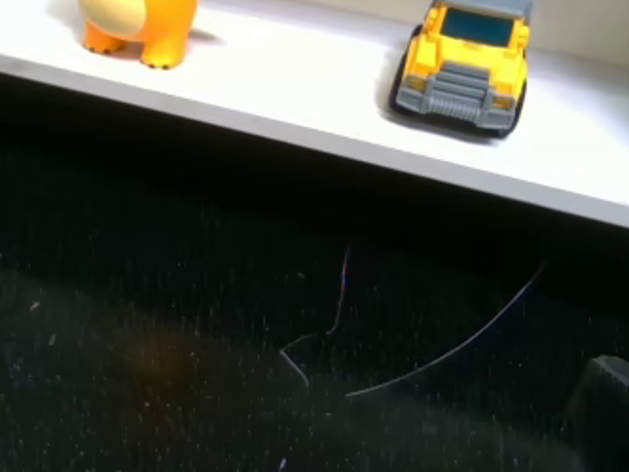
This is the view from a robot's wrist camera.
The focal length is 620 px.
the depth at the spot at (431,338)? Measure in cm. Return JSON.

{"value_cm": 32.9}

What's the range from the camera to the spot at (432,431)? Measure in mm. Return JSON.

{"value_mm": 282}

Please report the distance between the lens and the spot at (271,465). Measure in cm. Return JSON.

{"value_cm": 25.4}

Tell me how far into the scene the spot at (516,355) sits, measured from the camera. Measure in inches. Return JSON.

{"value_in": 13.0}

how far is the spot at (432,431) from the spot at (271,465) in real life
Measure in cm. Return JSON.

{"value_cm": 7.5}

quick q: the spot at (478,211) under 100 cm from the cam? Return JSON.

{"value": true}

